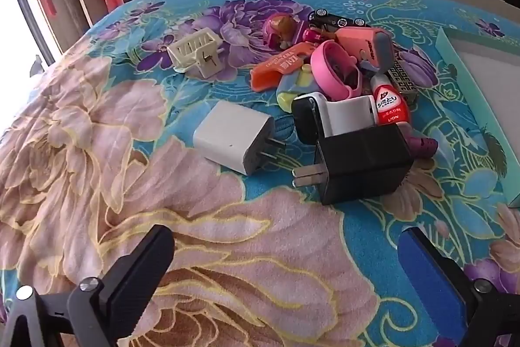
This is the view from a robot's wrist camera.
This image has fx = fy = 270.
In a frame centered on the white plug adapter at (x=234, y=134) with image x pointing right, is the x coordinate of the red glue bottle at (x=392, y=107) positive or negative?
Positive
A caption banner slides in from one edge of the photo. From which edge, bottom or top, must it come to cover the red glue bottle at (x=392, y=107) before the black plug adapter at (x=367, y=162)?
Top
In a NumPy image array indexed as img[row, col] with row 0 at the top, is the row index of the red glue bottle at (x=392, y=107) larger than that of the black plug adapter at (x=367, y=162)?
No
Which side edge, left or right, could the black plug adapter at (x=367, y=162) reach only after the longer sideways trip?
Left
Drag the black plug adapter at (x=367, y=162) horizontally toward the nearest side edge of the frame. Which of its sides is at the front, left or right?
Right
